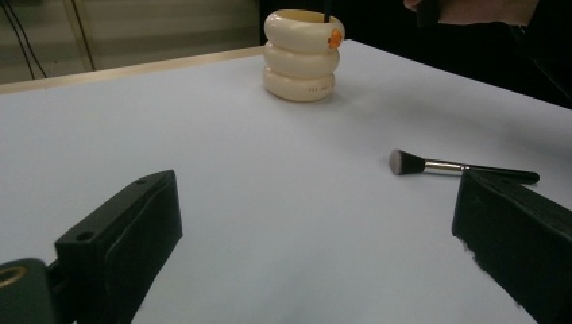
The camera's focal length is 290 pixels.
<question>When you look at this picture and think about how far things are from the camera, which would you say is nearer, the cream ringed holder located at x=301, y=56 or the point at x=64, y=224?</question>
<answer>point at x=64, y=224</answer>
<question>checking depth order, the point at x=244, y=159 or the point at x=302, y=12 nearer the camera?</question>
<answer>point at x=244, y=159</answer>
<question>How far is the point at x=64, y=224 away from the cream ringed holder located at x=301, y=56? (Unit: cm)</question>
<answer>28.5</answer>
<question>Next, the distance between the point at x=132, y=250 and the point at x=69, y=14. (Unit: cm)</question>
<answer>154.8</answer>
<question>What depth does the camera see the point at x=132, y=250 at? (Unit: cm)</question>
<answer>6.9</answer>
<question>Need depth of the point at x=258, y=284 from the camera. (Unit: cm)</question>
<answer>17.5</answer>
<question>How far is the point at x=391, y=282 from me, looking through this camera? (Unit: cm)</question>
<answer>18.4</answer>
